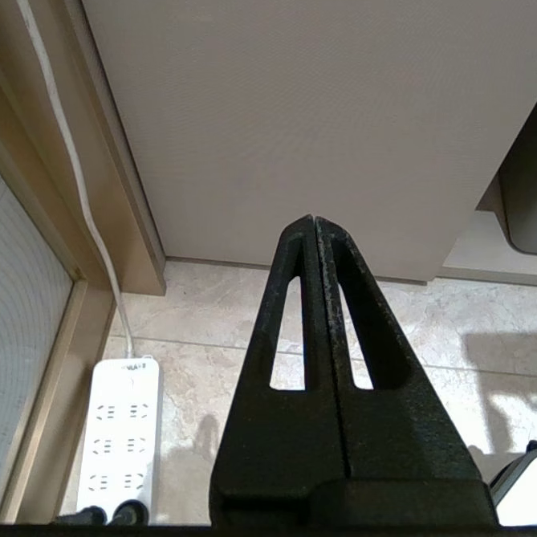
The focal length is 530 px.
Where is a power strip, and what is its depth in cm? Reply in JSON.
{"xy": [120, 433], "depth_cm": 67.2}
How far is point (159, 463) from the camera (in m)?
0.68
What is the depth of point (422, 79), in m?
0.47
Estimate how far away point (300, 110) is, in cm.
52.1
